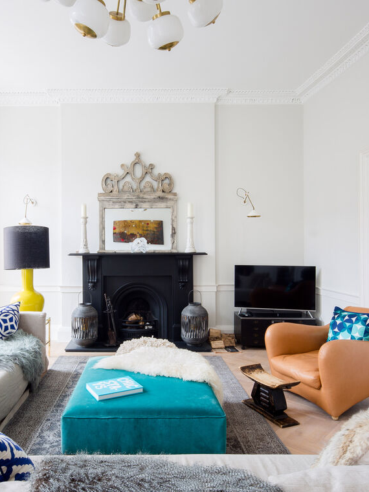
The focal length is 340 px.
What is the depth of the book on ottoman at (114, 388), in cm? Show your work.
Opposite edges: (89, 392), (139, 383)
Physical size ≈ 31.0 cm
Apparent size = √((139 - 89)² + (392 - 383)²) = 51 px
Depth = focal length × physical size / apparent size = 340 × 31.0 / 51 = 206.7 cm
